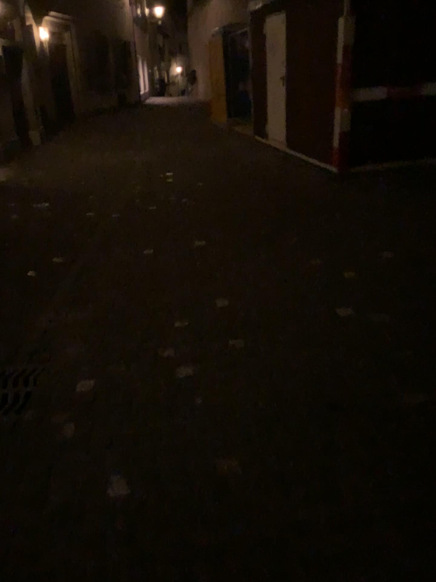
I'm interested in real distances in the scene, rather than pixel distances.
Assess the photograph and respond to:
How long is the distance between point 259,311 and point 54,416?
1.46 meters

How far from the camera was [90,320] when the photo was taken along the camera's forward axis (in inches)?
127

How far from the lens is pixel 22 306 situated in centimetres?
344

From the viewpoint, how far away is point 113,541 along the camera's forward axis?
1620 mm

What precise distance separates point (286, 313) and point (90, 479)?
168 centimetres

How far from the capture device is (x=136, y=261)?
416 cm

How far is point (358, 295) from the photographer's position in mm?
3311

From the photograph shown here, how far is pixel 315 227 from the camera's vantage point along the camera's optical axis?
4.75 meters

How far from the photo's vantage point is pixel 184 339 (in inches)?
115

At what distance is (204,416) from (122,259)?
2.31 meters

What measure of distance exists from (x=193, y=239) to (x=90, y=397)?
2.42 meters

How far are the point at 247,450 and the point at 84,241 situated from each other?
10.9 feet

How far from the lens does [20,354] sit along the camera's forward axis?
287 centimetres

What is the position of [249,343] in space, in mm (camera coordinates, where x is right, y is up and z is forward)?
(193, -345, 2826)

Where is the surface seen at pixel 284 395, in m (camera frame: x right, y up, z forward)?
(0.32, -0.54, 2.33)

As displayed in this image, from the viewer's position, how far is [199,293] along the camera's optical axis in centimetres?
351

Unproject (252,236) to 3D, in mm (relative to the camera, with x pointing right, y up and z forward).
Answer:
(333, 458, 4562)
